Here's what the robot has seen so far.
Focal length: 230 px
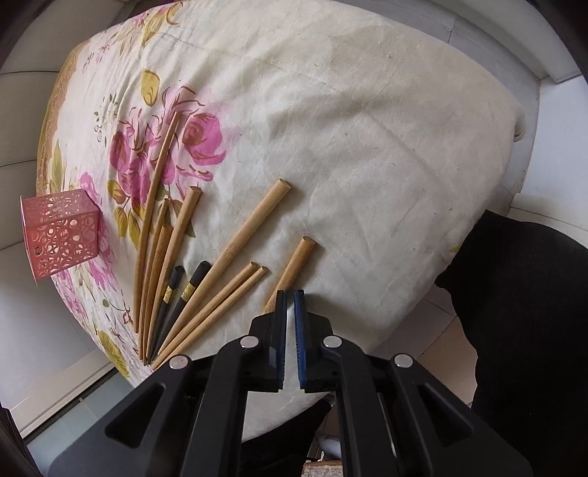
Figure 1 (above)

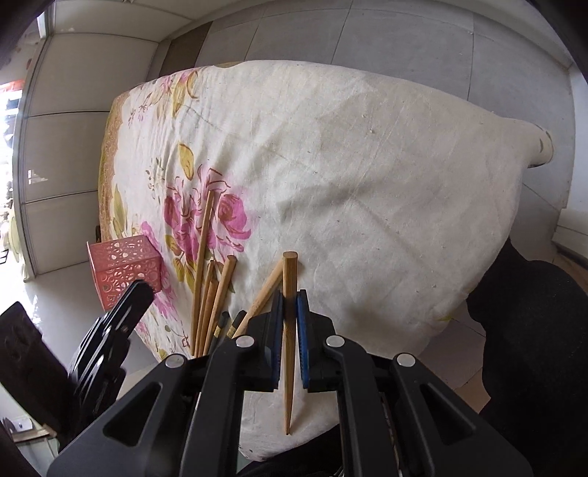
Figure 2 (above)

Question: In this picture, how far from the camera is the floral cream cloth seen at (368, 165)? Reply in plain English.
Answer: It's 10.4 cm away.

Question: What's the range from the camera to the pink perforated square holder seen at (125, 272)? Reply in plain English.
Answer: About 23.6 cm from the camera.

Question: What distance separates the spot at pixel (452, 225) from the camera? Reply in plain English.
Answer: It's 8.6 cm away.

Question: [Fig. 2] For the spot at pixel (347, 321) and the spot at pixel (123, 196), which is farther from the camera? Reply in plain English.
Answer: I'd go with the spot at pixel (123, 196).

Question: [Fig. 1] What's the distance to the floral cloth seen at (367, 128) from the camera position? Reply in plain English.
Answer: Maybe 9.3 cm.

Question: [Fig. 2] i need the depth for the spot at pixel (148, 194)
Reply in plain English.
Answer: Somewhere near 27.2 cm.

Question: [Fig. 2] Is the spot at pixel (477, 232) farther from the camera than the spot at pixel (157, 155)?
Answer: No

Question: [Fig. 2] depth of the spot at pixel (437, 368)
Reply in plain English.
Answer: It's about 37.9 cm away.

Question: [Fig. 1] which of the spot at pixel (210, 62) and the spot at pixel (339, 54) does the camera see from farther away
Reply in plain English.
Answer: The spot at pixel (210, 62) is farther.

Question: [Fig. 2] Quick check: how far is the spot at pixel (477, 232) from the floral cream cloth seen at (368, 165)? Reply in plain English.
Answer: Estimated: 6.4 cm.

